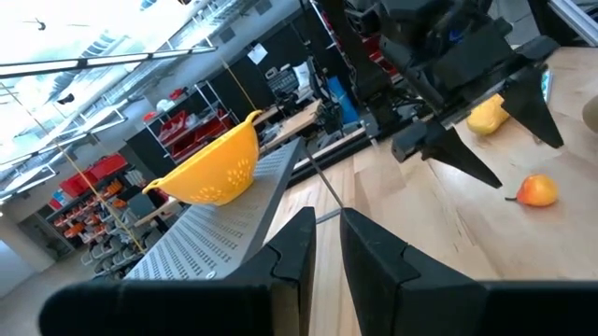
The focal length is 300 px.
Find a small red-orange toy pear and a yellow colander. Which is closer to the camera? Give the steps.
Small red-orange toy pear: at (538, 190), depth ~ 30.0 cm
Yellow colander: at (212, 177), depth ~ 36.1 cm
Compare the depths: 30.0 < 36.1
Answer: small red-orange toy pear
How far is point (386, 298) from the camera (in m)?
0.07
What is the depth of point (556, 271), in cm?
24.5
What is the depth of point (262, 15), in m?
4.57
